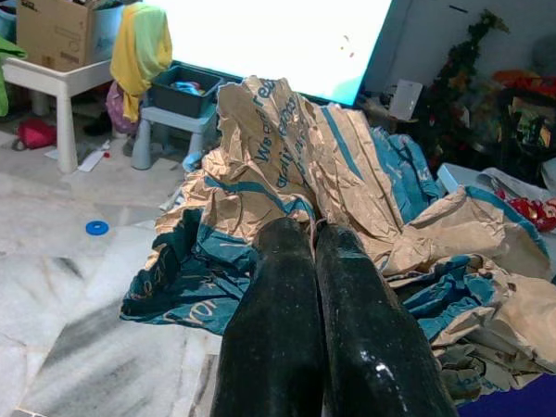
the bag @ column 288, row 154 camera depth - 11.9 centimeters
point column 185, row 212 z distance from camera - 11.6 centimeters
viewer distance to point column 191, row 370 - 91.8 centimeters
sensor-to-point column 34, row 402 distance - 78.9 centimeters
viewer distance to point column 498, row 239 - 10.7 centimeters
additional distance point column 81, row 7 beyond point column 237, row 251 - 112.6 centimeters
